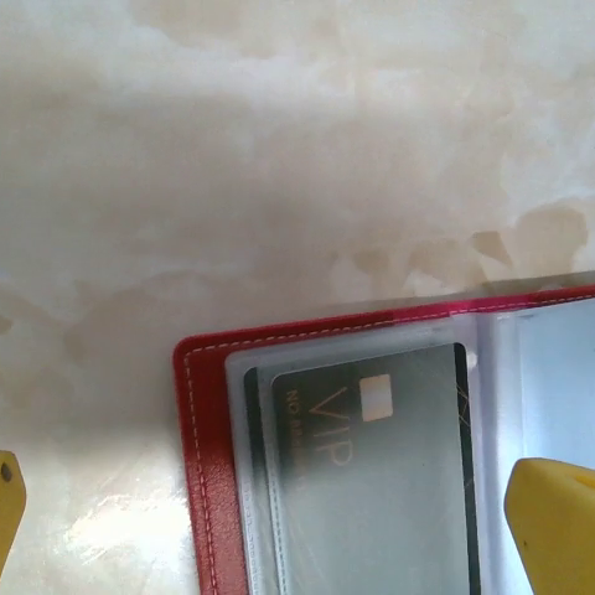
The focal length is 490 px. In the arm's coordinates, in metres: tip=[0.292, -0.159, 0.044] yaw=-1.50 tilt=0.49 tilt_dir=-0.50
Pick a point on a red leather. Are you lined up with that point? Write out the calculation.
Red leather: pixel (201, 384)
Spot straight below the gripper: (236, 440)
Offset right in the picture ≈ -0.008 m
Offset up in the picture ≈ 0.014 m
Picture right, in the arm's axes = (cos(yaw), sin(yaw)) = (cos(-1.50), sin(-1.50)) = (0.071, -0.997)
Picture up, in the arm's axes = (-sin(yaw), cos(yaw)) = (0.997, 0.071)
Move = offset right * picture right + offset up * picture up = -0.008 * (0.071, -0.997) + 0.014 * (0.997, 0.071) = (0.013, 0.009) m
Target = tip + move = (0.292, -0.159) + (0.013, 0.009) = (0.305, -0.150) m
Length of the move = sqrt(0.013^2 + 0.009^2) = 0.016 m
Lined up (within 0.02 m)? 0.016 < 0.02, so yes
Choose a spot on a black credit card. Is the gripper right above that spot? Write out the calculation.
Black credit card: pixel (372, 492)
Spot straight below the gripper: (236, 440)
Offset right in the picture ≈ 0.036 m
Offset up in the picture ≈ -0.017 m
Picture right, in the arm's axes = (cos(yaw), sin(yaw)) = (cos(-1.50), sin(-1.50)) = (0.071, -0.997)
Picture up, in the arm's axes = (-sin(yaw), cos(yaw)) = (0.997, 0.071)
Move = offset right * picture right + offset up * picture up = 0.036 * (0.071, -0.997) + (-0.017) * (0.997, 0.071) = (-0.014, -0.037) m
Target = tip + move = (0.292, -0.159) + (-0.014, -0.037) = (0.278, -0.196) m
Length of the move = sqrt((-0.014)^2 + (-0.037)^2) = 0.040 m
Lined up (within 0.02 m)? 0.040 >= 0.02, so no
